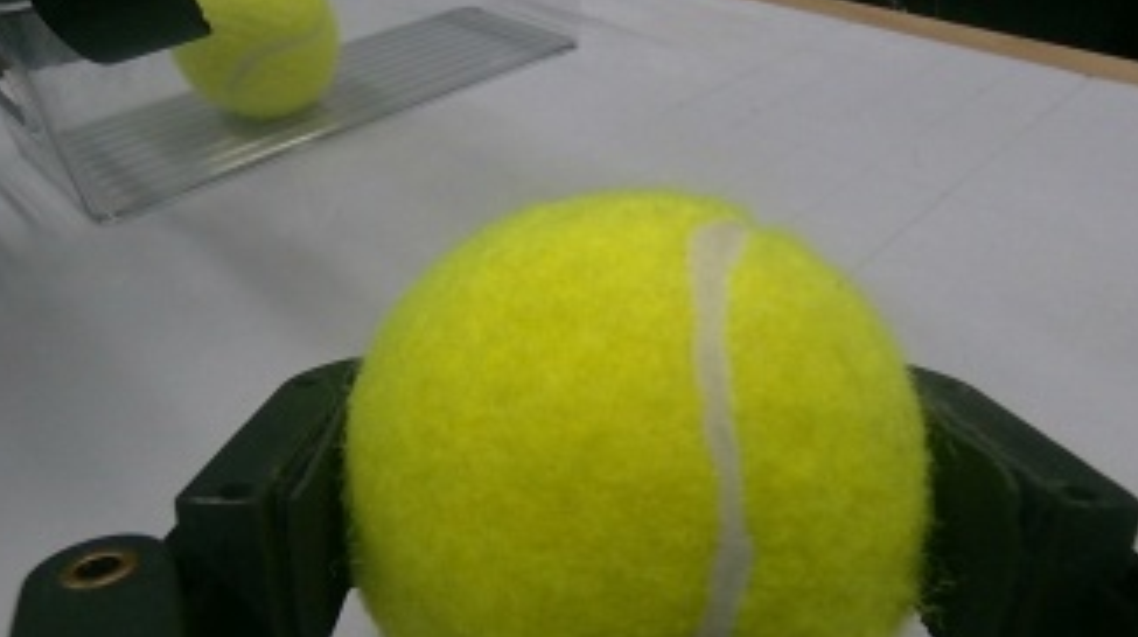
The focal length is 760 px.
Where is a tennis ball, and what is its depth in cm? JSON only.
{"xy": [635, 453], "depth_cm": 5.4}
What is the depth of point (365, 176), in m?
0.289
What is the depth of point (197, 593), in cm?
6.3
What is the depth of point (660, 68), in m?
0.365
